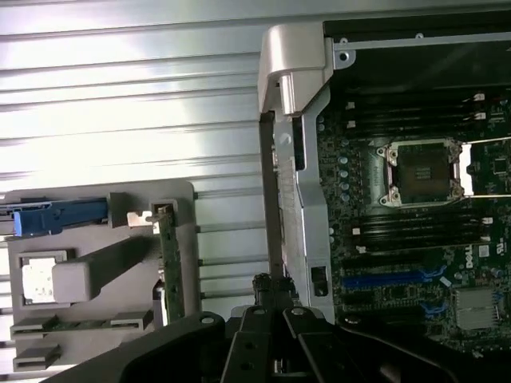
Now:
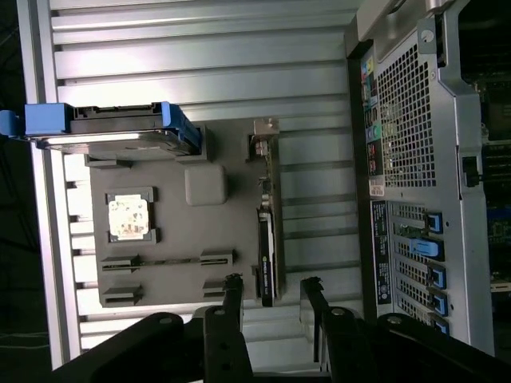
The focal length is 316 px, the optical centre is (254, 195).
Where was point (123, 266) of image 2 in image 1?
[34, 330]
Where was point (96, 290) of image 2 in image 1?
[14, 349]
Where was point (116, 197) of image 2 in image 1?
[31, 261]
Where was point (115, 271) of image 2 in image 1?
[27, 336]
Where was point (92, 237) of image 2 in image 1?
[10, 297]
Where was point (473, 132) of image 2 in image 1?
[322, 243]
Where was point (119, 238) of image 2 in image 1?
[33, 301]
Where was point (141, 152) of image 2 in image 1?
hidden
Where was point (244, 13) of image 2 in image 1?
[160, 75]
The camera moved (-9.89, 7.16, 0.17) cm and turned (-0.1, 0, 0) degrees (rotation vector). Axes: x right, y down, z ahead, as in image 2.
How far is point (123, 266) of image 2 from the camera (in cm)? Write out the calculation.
Same point in image 1: (34, 330)
Lens distortion: small
With the camera's turn undone = (34, 330) rotated by (0.1, 0, 0) degrees = (34, 329)
Shift in x = 34 − 123 = -89 px
Pixels from centre = 34 − 254 = -220 px
Depth = (focal length × move right − pixels from centre × move ahead) ÷ shift = (316 × (-9.89) − (-220) × 0.17) ÷ (-89) = (-3125.24 − (-37.4)) ÷ (-89) = -3087.84 ÷ (-89) = 34.7 cm
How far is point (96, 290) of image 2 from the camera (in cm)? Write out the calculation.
Same point in image 1: (14, 349)
Lens distortion: small
With the camera's turn undone = (14, 349) rotated by (0.1, 0, 0) degrees = (14, 348)
Shift in x = 14 − 96 = -82 px
Pixels from centre = 14 − 254 = -240 px
Depth = (focal length × move right − pixels from centre × move ahead) ÷ shift = (316 × (-9.89) − (-240) × 0.17) ÷ (-82) = (-3125.24 − (-40.8)) ÷ (-82) = -3084.44 ÷ (-82) = 37.6 cm
